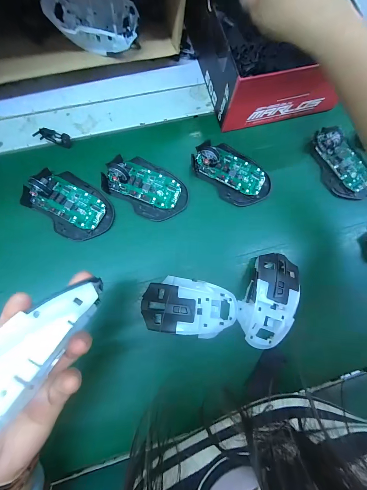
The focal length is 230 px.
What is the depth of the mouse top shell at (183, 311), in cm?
27.2
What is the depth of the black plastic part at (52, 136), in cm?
31.7
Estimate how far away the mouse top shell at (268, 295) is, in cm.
28.3
